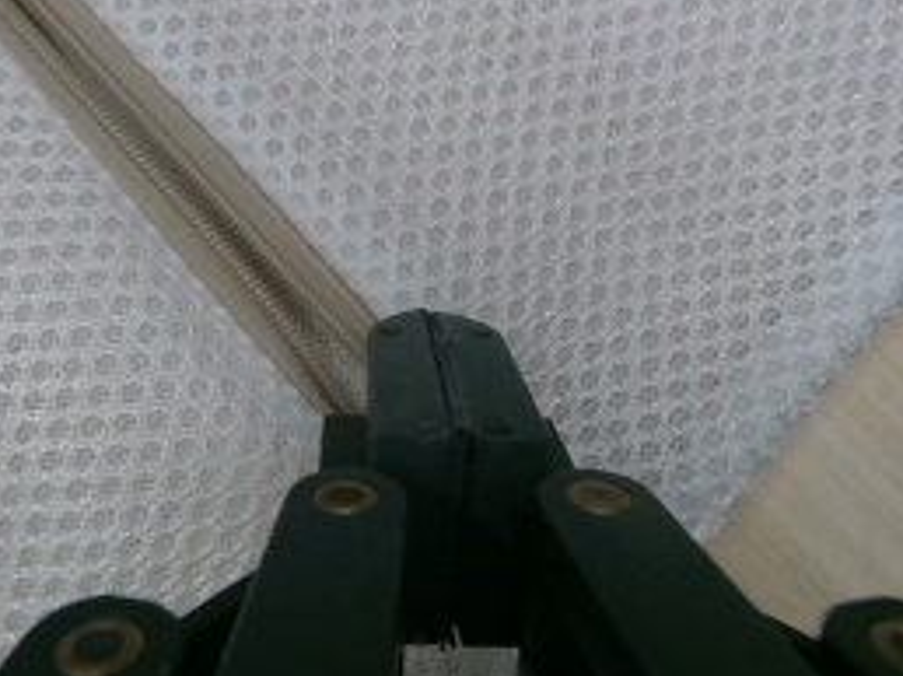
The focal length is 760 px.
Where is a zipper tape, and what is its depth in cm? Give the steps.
Position in the image: (148, 138)
Endpoints: (115, 170), (182, 109)
Span in the image = √((182 - 115)² + (170 - 109)²) = 91 px
Actual span ≈ 1.2 cm
Distance from the camera = focal length · actual span / span in the image = 760 · 1.2 / 91 = 10.0 cm
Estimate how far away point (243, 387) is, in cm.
9.4
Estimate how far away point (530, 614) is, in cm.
7.2
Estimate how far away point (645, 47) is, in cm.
11.4
